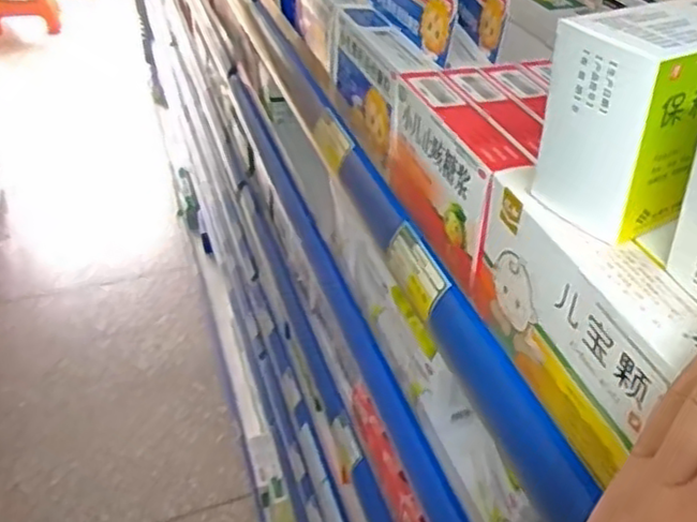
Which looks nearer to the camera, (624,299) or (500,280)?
(624,299)

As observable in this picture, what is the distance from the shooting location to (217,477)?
1.841 metres

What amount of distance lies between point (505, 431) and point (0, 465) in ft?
5.591

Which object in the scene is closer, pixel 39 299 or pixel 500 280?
pixel 500 280

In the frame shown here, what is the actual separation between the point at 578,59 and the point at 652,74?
0.036 metres

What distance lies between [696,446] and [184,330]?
209.9 cm

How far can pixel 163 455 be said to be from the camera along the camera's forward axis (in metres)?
1.889

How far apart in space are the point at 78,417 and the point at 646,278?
1831 millimetres

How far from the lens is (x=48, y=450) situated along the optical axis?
6.143ft

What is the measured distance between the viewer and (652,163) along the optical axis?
28.2 centimetres

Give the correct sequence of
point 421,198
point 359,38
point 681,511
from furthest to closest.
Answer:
point 359,38 > point 421,198 > point 681,511

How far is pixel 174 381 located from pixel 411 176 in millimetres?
1647

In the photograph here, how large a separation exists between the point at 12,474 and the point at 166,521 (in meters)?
0.356

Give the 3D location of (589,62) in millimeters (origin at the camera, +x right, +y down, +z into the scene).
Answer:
(101, -82, 276)

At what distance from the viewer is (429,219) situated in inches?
17.87

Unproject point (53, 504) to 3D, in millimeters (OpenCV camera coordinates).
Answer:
(-605, 519, 1772)

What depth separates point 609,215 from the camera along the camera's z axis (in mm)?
296

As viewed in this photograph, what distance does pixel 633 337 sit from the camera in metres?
0.268

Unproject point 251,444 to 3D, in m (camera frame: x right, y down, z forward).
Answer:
(-0.187, 0.398, 1.694)

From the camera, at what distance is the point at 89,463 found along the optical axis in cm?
186.0

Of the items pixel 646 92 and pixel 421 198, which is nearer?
pixel 646 92

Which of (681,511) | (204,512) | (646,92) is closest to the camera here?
(681,511)

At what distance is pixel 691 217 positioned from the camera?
26.6 cm
